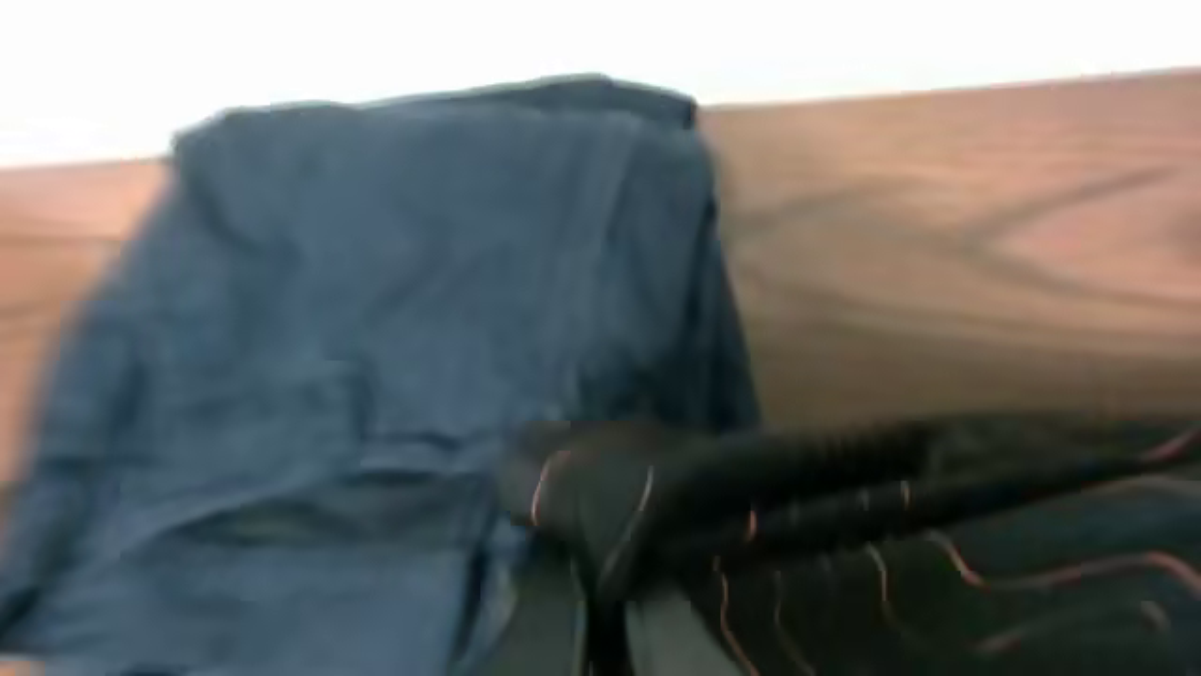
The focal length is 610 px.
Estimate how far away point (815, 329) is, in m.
0.28
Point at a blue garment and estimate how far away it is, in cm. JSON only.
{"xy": [419, 273], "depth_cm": 25.2}
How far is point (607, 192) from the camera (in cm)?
22.7
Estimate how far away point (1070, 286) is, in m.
0.26
